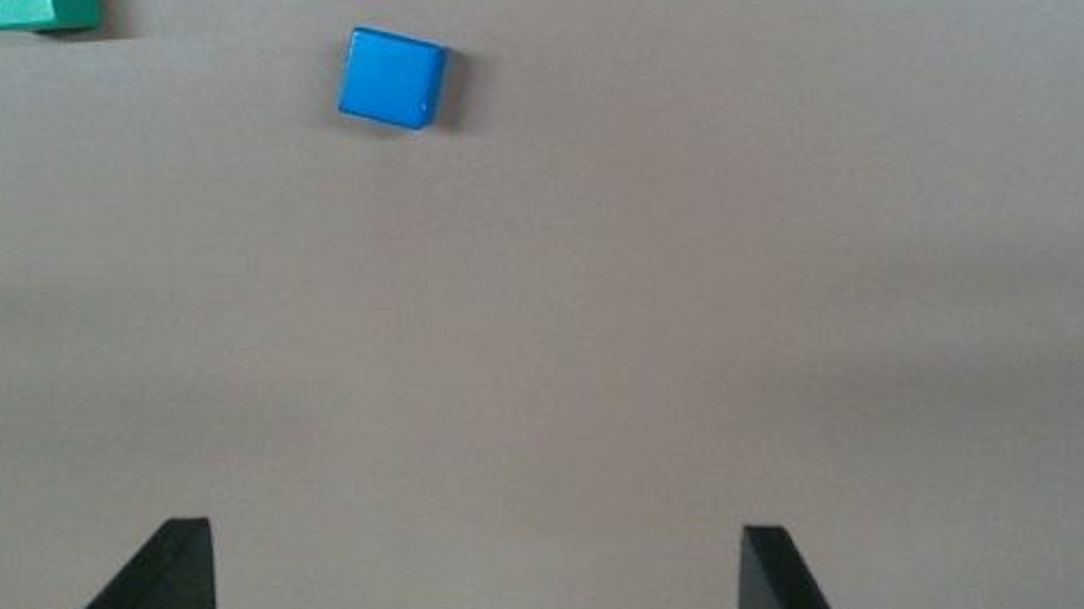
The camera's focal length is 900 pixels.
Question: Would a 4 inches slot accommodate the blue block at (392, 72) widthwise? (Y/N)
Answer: Y

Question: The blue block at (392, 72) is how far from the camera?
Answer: 20.1 inches

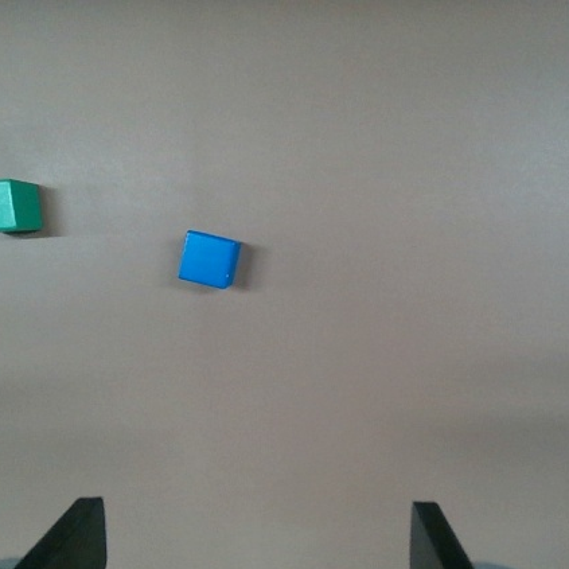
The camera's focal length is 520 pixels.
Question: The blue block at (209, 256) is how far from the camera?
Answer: 20.4 inches

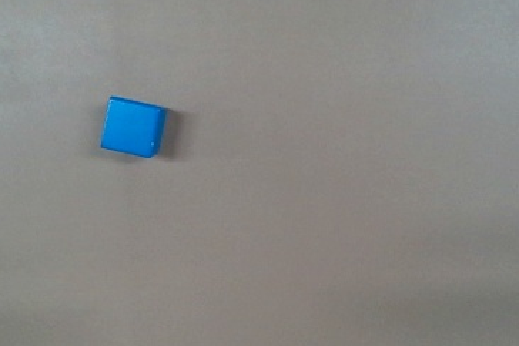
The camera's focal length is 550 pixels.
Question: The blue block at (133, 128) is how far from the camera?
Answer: 20.4 inches

